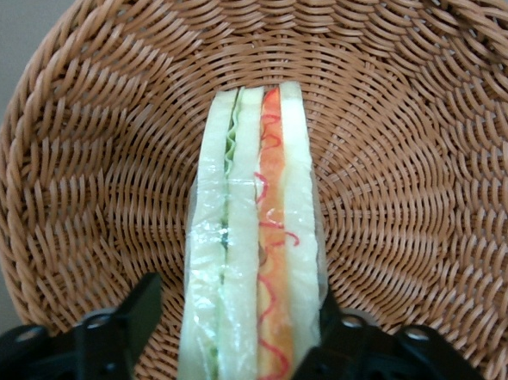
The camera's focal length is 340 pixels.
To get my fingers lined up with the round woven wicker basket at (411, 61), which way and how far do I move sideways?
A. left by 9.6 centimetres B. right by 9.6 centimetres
B
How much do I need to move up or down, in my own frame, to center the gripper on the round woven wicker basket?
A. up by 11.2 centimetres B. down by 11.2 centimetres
A
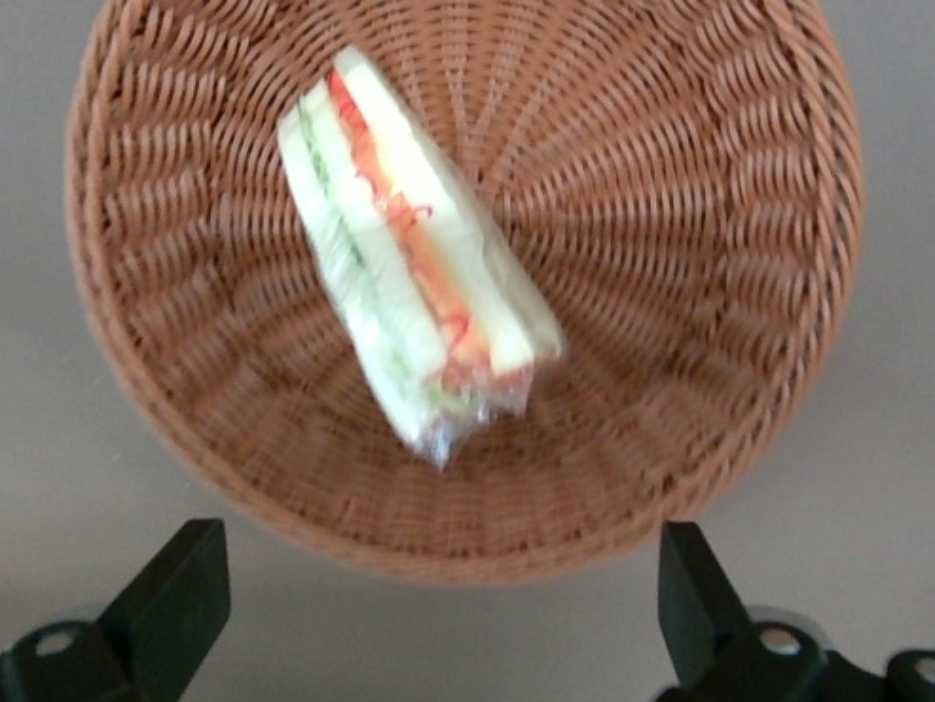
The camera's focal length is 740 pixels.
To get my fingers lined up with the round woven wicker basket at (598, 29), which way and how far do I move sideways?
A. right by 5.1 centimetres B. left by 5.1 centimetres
A
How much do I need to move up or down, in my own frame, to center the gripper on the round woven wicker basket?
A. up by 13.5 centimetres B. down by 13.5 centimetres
A
